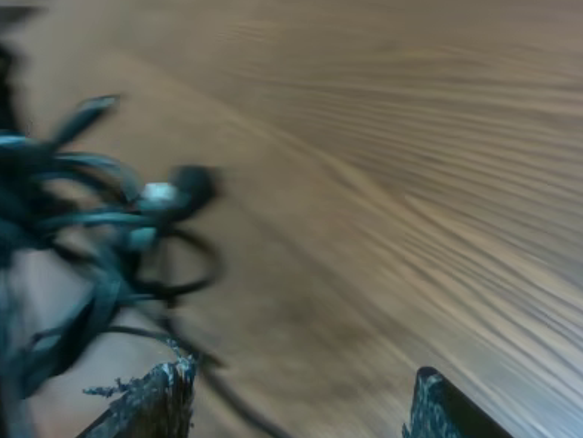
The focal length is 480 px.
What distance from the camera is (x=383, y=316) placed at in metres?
0.292

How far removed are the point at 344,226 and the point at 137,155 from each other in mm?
342

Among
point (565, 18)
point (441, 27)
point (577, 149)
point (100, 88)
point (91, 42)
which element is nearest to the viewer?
point (577, 149)

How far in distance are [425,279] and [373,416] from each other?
0.084 metres

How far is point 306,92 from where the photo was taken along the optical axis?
45.7 centimetres

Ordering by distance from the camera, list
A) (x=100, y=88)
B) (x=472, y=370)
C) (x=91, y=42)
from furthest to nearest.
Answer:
(x=91, y=42) > (x=100, y=88) > (x=472, y=370)

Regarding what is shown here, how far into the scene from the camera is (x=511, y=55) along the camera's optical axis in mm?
339

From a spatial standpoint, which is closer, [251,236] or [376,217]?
[376,217]

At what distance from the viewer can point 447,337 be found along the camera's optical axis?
264 mm

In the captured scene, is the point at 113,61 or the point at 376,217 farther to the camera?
the point at 113,61

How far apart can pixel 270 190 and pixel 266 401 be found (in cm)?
17.4

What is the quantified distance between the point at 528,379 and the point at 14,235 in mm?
255

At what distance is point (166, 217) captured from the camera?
8.35 inches

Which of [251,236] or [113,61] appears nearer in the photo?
[251,236]

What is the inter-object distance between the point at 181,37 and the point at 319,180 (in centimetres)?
43.7

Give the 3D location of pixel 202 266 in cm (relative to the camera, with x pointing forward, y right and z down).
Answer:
(41.0, -7.5, 4.0)

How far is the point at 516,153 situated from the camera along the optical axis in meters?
0.297

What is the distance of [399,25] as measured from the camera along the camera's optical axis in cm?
42.9

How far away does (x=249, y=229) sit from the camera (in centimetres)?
40.1

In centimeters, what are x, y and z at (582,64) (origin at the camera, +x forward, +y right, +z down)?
(30.3, 18.8, -10.0)

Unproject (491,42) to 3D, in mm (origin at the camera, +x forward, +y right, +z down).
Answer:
(357, 152, -134)

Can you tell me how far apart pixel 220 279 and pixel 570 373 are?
0.830 ft

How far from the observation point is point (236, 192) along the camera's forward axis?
1.432 ft
